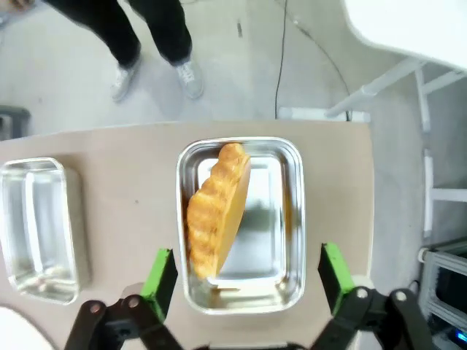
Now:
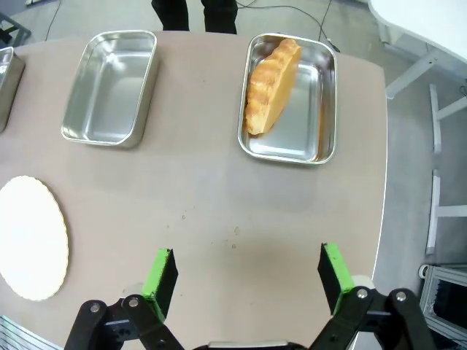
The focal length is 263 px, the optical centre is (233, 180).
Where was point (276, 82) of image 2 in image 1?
[220, 227]
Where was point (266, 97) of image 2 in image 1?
[211, 248]
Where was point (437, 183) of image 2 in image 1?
[429, 164]
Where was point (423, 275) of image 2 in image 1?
[422, 260]
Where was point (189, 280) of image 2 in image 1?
out of view
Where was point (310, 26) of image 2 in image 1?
[273, 11]
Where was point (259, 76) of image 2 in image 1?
[196, 221]
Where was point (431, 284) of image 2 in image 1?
[431, 270]
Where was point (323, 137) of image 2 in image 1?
[291, 259]
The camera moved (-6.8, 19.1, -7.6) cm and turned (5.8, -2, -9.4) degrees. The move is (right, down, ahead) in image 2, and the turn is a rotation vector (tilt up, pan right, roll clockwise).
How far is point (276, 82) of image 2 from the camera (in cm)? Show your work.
Match in image 1: (220, 227)
Lens distortion: too large to triangulate
Estimated depth ≈ 31.3 cm
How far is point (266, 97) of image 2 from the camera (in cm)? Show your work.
Match in image 1: (211, 248)
Lens distortion: small
Corrected for the turn = (211, 248) rotated by (-5.8, 2, 9.4) degrees = (206, 273)
Disparity in y = 273 - 97 = 176 px
Pixels from centre = 273 - 180 = 93 px
Depth = (focal length * move down - pixels from centre * move ahead) / disparity = (263 * 19.1 - 93 * (-7.6)) / 176 = (5023.3 - (-706.8)) / 176 = 5730.1 / 176 = 32.6 cm
